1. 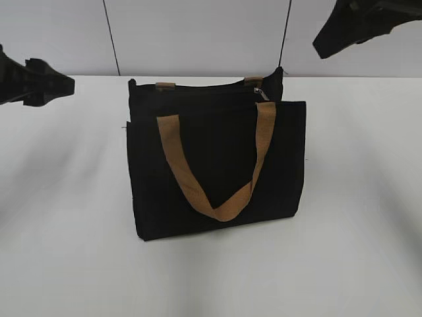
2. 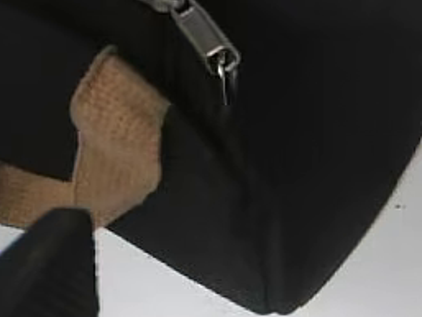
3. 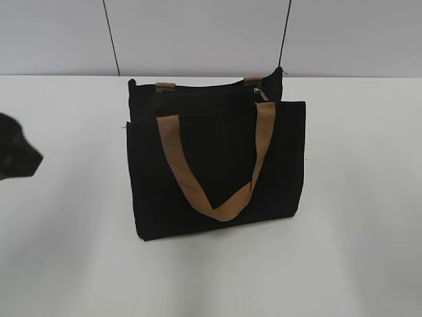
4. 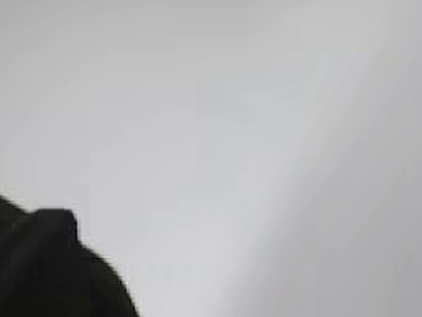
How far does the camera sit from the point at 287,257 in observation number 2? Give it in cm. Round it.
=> 29 centimeters
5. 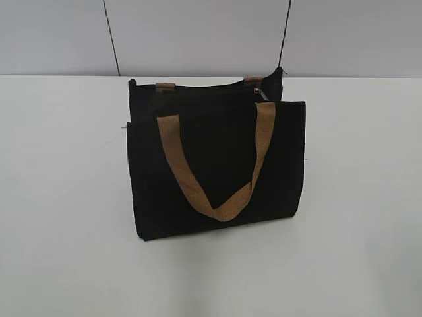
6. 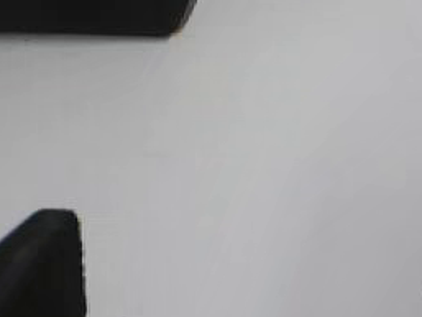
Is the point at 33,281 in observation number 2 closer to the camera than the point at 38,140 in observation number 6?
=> yes
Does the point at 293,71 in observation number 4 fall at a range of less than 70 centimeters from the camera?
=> yes
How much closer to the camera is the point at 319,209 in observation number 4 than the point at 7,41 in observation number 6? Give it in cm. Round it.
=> 6 centimeters
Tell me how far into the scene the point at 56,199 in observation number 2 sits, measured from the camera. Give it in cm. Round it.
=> 34 centimeters
